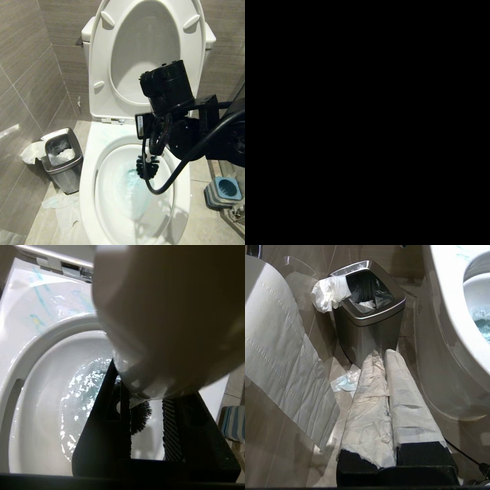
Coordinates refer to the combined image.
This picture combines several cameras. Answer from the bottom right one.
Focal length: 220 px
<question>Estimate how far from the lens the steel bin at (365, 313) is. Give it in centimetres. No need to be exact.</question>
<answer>~62 cm</answer>
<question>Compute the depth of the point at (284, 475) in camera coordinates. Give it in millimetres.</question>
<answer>~504 mm</answer>
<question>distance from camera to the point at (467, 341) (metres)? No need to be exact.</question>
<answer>~0.41 m</answer>
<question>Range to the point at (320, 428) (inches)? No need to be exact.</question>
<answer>~16 in</answer>
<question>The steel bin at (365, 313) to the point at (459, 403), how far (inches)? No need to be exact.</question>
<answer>~16 in</answer>
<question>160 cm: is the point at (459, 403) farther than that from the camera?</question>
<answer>no</answer>
